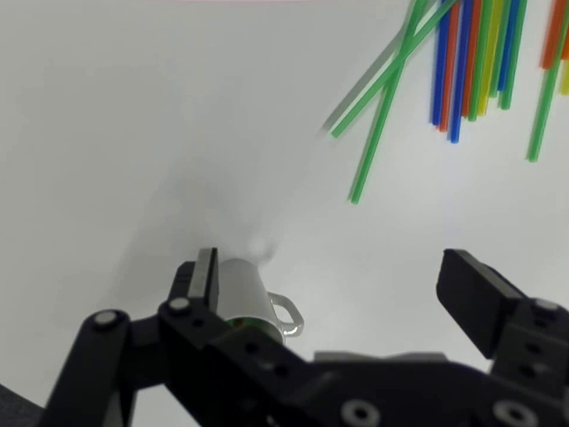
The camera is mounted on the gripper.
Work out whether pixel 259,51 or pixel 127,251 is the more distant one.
pixel 127,251
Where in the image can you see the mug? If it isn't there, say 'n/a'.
243,290
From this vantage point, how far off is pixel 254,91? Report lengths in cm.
approximately 39.1 centimetres
